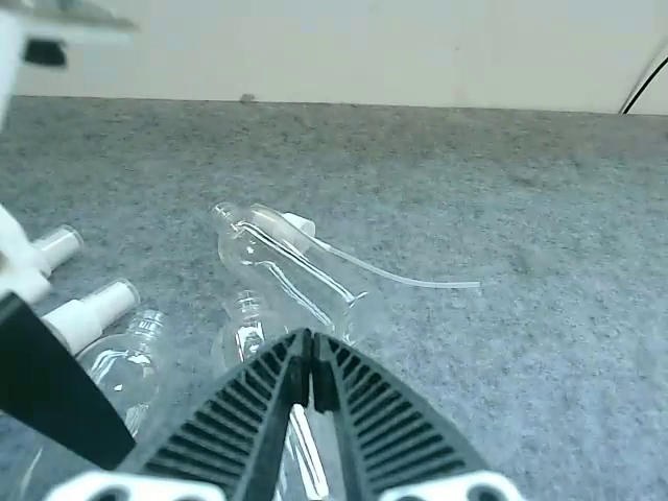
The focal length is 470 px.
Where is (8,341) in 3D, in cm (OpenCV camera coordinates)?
(-8.6, 2.3, 12.0)

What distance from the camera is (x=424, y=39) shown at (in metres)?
0.41

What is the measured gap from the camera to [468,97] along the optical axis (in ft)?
1.50

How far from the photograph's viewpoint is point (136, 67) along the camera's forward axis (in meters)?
0.40

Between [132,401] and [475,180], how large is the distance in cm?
28.0

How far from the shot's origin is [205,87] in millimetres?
416

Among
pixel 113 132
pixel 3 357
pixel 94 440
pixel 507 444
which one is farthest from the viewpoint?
pixel 113 132

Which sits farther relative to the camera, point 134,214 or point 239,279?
point 134,214

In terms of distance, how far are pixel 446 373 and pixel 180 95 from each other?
0.33 m

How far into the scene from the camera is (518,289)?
0.927 feet

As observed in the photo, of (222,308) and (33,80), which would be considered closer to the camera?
(222,308)

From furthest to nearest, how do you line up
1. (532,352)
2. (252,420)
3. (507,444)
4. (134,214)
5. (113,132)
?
(113,132) → (134,214) → (532,352) → (507,444) → (252,420)

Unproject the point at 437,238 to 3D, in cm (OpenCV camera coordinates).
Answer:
(6.1, -0.8, 31.1)

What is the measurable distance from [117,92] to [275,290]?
26.7cm

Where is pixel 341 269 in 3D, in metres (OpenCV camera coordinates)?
(-0.002, 0.011, 0.280)

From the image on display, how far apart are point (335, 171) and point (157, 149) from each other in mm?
136

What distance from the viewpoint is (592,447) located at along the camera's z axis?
0.21 m

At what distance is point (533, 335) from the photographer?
25.7cm

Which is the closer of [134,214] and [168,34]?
[134,214]

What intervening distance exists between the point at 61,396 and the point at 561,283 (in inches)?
10.45

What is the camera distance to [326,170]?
358 mm

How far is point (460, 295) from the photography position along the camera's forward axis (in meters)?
0.27

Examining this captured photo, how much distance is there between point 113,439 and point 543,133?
16.60 inches
